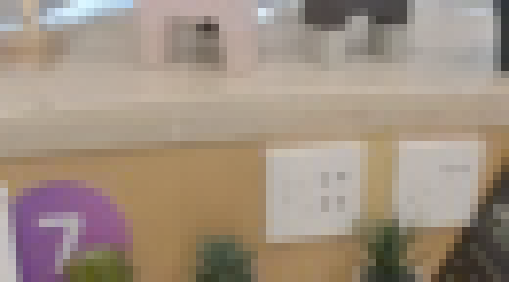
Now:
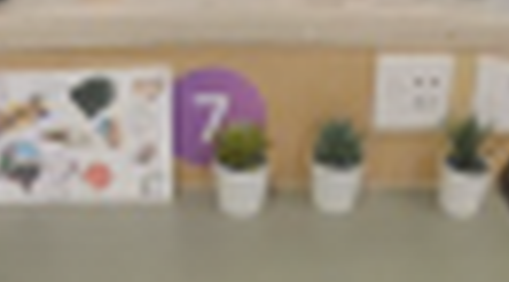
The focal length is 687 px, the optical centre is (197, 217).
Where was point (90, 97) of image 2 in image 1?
out of view
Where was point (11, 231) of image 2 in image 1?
out of view
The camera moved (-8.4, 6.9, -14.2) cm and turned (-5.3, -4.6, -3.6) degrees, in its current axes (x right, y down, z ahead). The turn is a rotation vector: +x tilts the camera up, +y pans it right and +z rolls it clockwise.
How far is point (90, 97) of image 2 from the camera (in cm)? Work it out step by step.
Same point in image 1: out of view, so can't triangulate
Estimated depth ≈ 73.2 cm
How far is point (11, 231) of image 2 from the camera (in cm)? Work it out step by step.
Same point in image 1: out of view, so can't triangulate
Estimated depth ≈ 73.1 cm
